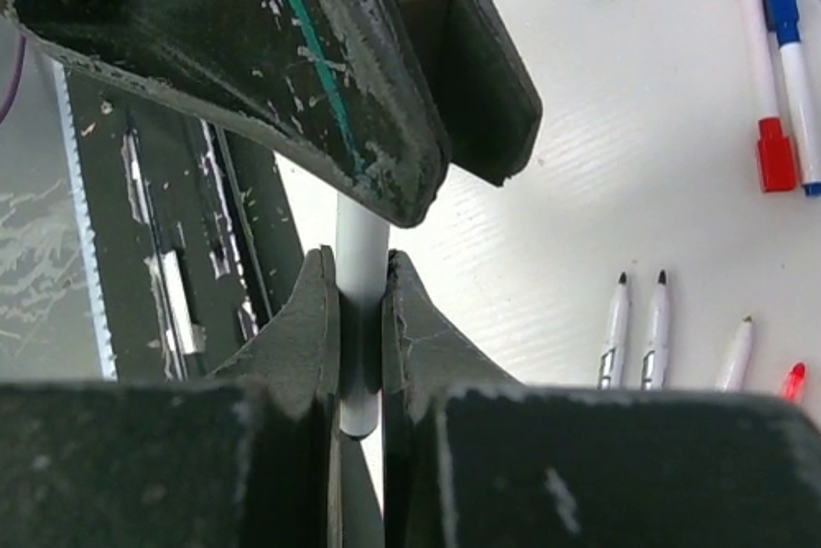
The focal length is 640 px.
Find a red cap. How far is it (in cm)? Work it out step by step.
Pixel: (777, 168)
Edge pixels: (770, 119), (781, 191)
Size in the image = √((781 − 770)² + (191 − 119)²) = 73 px
Physical size ≈ 3.3 cm
Distance = focal length × physical size ÷ size in the image = 640 × 3.3 ÷ 73 = 28.9 cm
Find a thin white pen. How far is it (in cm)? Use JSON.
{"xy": [612, 357], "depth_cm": 30.4}
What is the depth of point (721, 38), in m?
0.32
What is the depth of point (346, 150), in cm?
8.0
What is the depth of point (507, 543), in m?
0.03
